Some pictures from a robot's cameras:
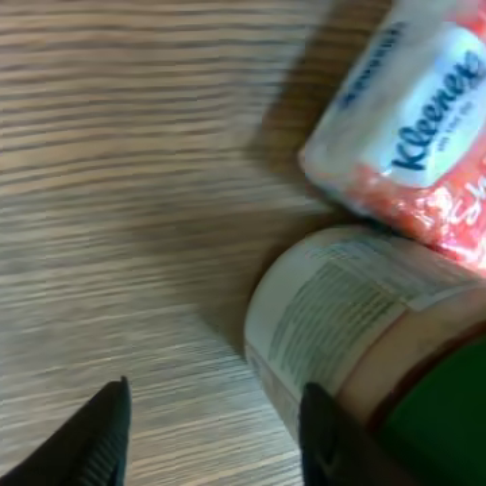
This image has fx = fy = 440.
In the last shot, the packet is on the right.
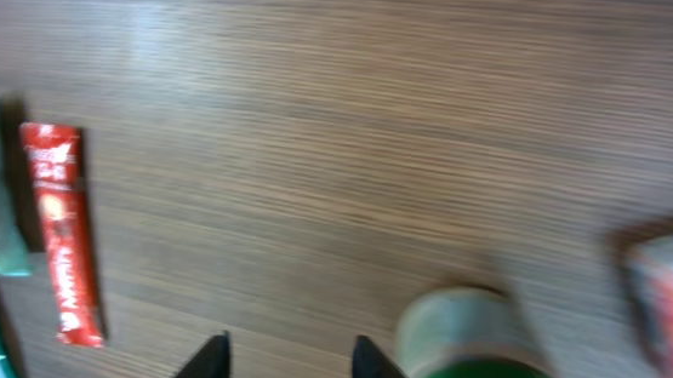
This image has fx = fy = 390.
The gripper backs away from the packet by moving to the right.
